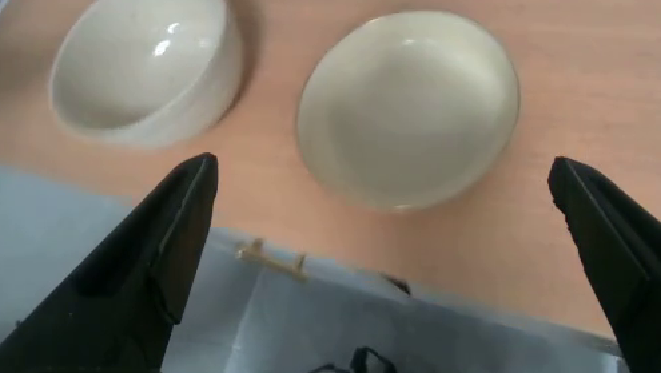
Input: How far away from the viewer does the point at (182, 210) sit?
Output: 100 millimetres
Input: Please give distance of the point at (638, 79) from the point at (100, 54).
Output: 398 millimetres
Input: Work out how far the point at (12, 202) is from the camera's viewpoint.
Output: 620 millimetres
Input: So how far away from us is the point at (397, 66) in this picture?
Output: 313 millimetres
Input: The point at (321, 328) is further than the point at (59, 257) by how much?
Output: 297 millimetres
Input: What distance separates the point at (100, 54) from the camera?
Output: 370 millimetres
